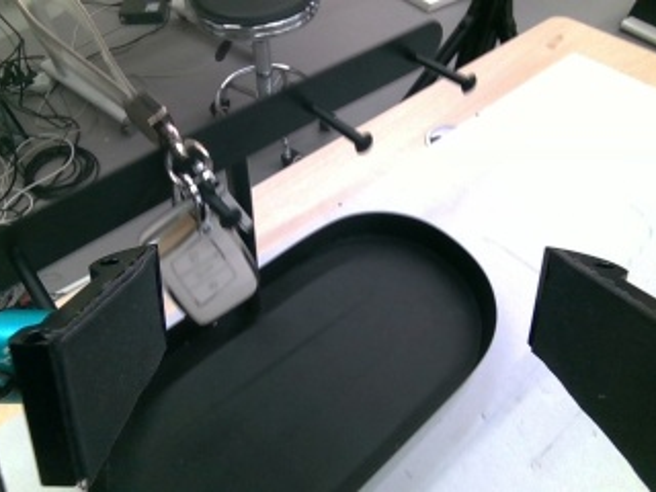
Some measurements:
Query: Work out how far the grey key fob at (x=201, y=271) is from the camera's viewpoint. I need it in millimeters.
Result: About 193 millimeters.
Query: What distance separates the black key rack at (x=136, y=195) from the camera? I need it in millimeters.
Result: About 165 millimeters.
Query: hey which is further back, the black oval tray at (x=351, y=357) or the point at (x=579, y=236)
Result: The point at (x=579, y=236).
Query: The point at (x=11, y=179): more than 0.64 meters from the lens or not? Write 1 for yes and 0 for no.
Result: 1
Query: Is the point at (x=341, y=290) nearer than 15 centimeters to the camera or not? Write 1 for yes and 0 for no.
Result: 0
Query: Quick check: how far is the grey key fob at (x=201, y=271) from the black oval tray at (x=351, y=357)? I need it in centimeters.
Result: About 16.2 centimeters.
